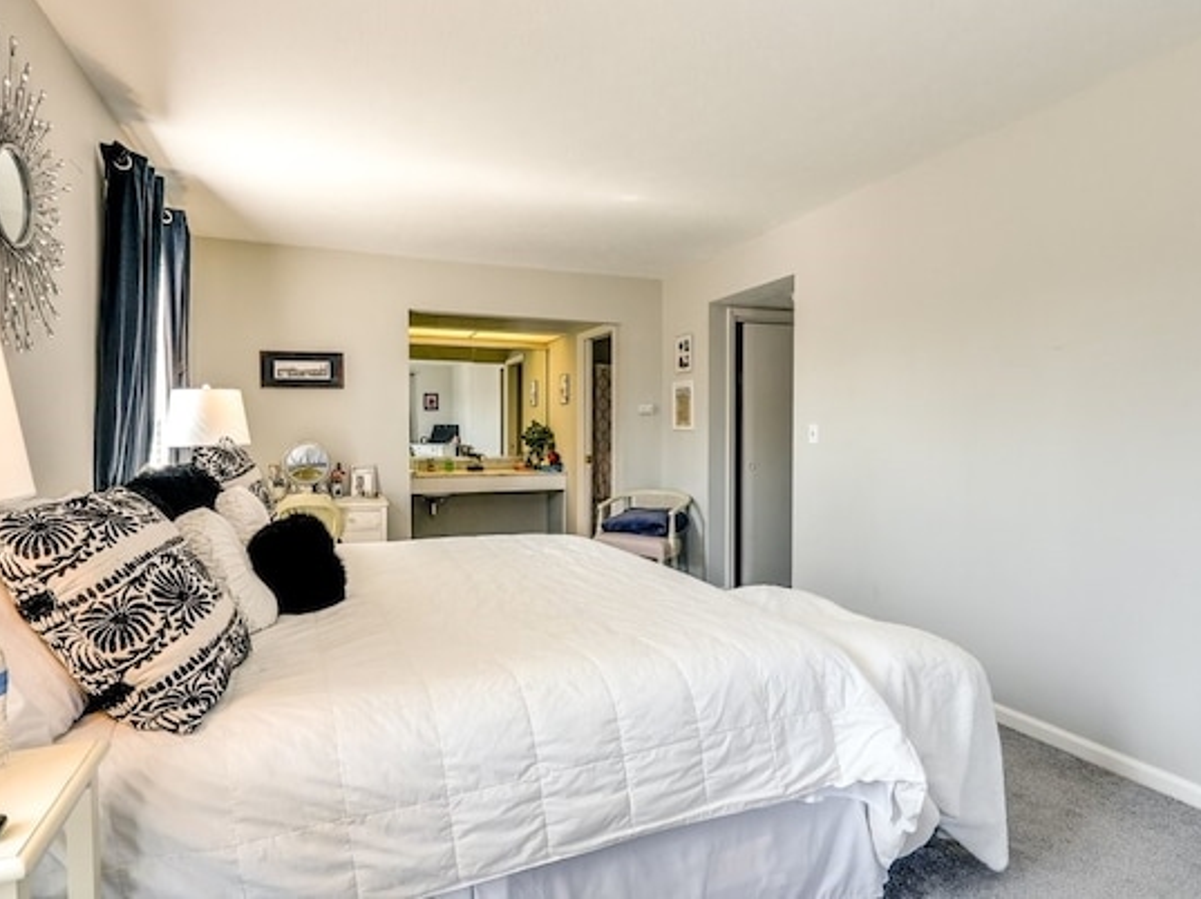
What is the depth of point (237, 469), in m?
2.639
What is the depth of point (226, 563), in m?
1.766
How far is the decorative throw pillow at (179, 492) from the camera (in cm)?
192.8
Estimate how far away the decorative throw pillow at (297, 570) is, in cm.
197.7
